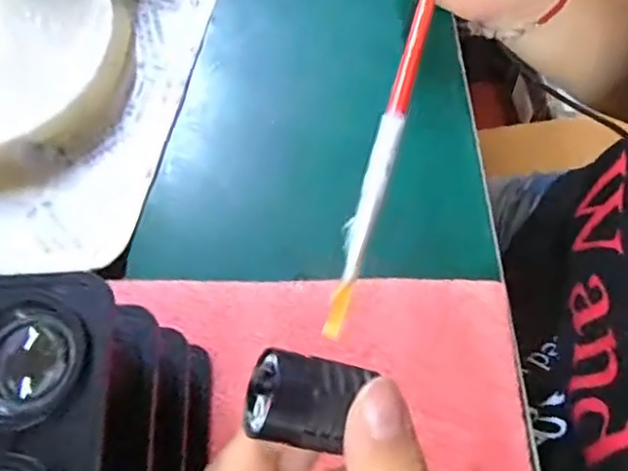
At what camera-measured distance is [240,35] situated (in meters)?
0.298

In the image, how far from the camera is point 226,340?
0.233m

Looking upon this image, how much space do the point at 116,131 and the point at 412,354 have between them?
0.167m

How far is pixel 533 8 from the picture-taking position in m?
0.282

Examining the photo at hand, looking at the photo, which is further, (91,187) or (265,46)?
(265,46)

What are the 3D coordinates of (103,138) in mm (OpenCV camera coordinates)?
(-97, -45, 274)

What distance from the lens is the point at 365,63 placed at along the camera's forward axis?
1.025 ft

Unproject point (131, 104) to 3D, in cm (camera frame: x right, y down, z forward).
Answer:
(-8.6, -6.2, 28.0)

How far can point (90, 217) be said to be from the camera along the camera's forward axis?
10.22 inches

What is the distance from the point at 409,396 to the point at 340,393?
0.077 m

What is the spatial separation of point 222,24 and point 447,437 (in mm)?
220

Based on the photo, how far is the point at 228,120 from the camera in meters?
0.285

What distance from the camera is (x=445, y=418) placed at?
0.221m

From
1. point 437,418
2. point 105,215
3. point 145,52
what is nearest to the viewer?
point 437,418

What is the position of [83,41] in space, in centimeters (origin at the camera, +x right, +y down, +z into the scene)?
(-10.9, -9.2, 27.9)

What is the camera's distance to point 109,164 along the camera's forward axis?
0.885ft

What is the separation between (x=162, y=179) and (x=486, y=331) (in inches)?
6.06

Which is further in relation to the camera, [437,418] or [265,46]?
[265,46]

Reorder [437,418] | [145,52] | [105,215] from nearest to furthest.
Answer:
1. [437,418]
2. [105,215]
3. [145,52]

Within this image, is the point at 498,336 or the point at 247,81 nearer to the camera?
the point at 498,336

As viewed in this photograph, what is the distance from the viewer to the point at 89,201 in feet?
0.862

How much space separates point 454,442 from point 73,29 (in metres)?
0.250
